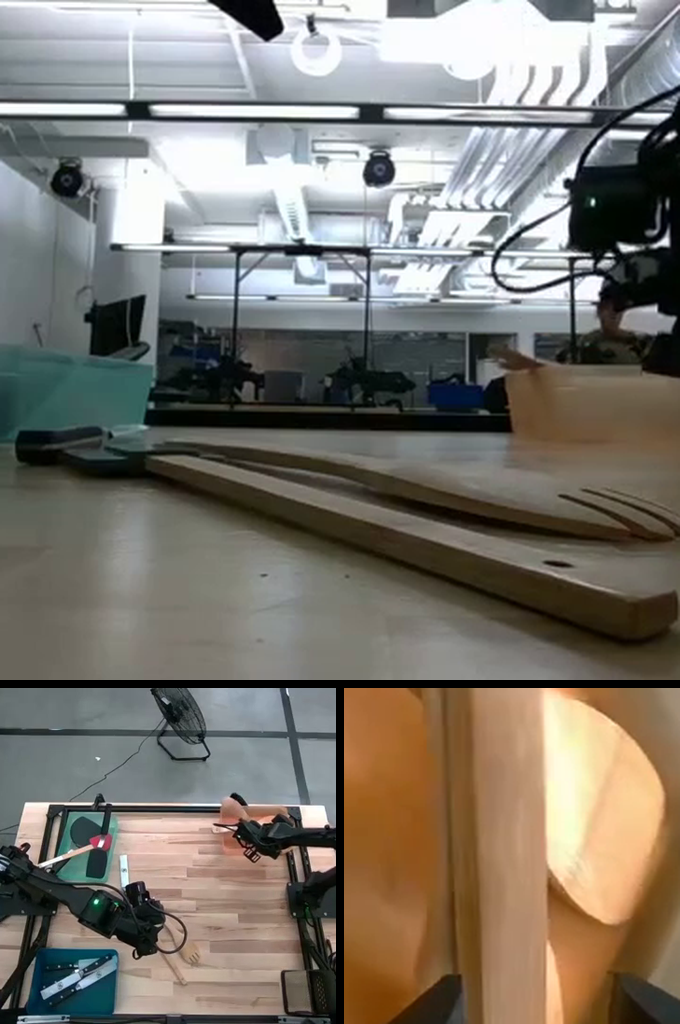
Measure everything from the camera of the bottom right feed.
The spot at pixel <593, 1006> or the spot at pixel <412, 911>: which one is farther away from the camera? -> spot at pixel <593, 1006>
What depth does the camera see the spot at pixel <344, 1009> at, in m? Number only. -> 0.14
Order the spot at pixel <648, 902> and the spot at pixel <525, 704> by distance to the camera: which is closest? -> spot at pixel <525, 704>
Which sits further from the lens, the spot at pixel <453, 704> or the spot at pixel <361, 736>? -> spot at pixel <361, 736>
